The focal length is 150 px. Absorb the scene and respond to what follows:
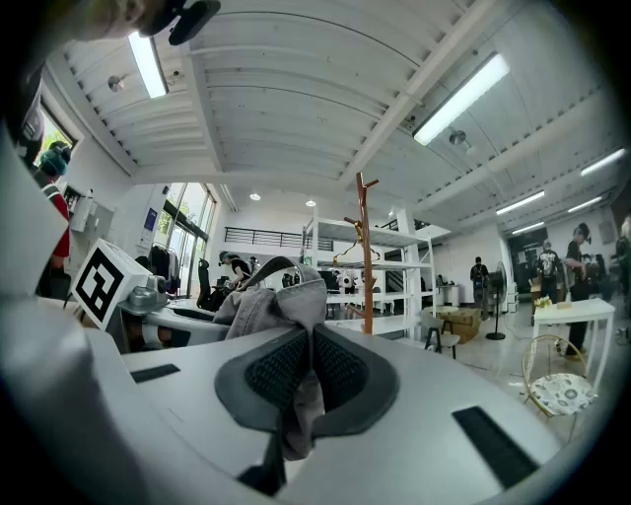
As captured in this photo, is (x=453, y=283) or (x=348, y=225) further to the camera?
(x=453, y=283)

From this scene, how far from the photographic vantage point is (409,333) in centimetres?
224.5

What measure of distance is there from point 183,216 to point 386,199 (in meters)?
5.968

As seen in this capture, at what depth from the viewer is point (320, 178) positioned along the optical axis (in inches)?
94.13

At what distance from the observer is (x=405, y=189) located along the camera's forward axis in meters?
2.553

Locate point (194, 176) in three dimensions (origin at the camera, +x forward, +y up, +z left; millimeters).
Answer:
(1782, 1156, 1880)

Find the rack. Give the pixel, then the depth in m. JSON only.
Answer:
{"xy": [367, 251], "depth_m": 0.626}

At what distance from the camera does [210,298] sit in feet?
6.719

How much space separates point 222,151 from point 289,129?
1034mm

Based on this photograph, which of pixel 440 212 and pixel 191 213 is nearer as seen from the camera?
pixel 440 212

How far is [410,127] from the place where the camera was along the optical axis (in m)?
1.310

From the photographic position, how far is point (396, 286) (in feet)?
17.686

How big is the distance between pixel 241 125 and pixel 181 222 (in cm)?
435.6

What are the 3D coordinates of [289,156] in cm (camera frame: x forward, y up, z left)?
(196.4, 139.2, 39.6)

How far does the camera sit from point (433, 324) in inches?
60.17

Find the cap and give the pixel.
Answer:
[282,307]

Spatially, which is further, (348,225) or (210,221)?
(210,221)

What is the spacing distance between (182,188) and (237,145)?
12.328 ft

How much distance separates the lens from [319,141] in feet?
5.569
